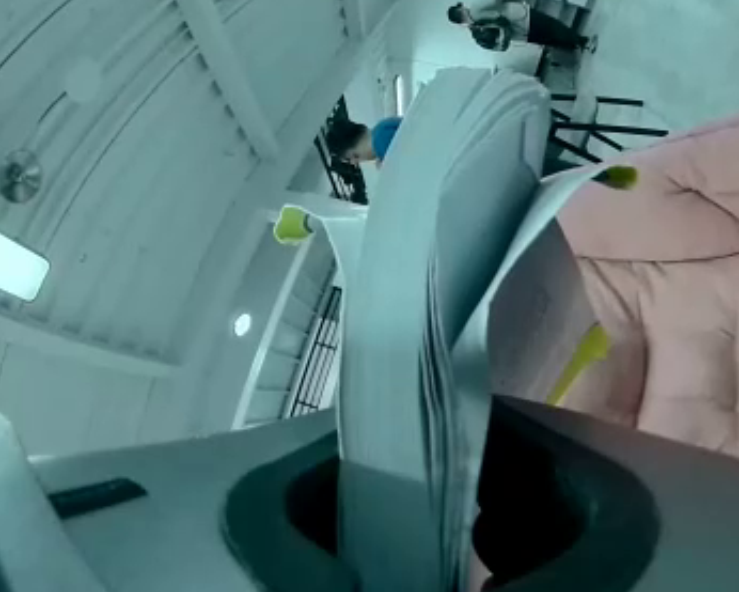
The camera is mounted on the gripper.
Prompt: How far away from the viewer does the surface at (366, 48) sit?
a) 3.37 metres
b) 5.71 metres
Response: a

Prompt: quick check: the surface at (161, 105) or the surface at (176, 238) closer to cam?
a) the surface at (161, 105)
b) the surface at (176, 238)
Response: a

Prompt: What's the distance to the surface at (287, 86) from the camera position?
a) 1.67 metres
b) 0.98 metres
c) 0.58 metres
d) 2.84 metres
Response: d

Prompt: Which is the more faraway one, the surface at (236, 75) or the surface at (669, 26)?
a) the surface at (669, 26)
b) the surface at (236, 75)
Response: b

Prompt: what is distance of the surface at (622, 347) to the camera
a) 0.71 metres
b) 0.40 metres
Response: b

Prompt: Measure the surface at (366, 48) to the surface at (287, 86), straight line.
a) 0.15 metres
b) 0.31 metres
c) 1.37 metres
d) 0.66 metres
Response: c

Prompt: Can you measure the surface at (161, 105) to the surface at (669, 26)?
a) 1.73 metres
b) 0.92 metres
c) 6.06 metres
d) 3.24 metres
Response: d

